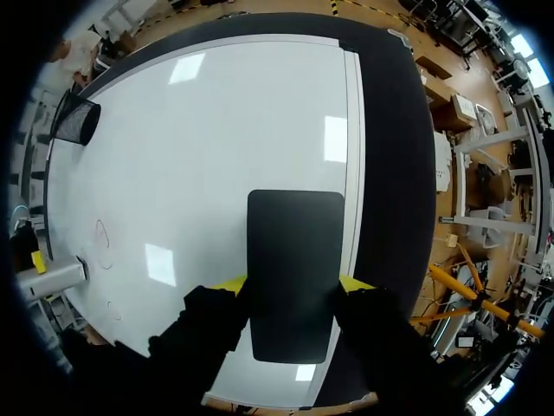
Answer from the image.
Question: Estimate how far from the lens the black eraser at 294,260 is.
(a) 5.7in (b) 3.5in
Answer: (b) 3.5in

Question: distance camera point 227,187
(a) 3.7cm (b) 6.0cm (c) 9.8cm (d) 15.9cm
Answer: (d) 15.9cm

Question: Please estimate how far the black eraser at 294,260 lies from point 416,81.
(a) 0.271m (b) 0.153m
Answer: (a) 0.271m

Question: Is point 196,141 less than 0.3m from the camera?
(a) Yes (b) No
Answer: (a) Yes

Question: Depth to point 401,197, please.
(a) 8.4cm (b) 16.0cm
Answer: (b) 16.0cm

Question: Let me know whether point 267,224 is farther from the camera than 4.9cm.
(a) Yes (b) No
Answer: (a) Yes

